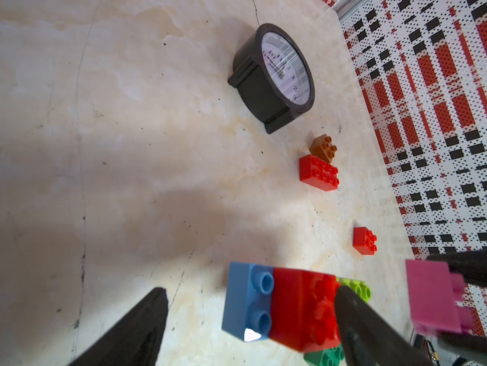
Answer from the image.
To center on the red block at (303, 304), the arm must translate right.
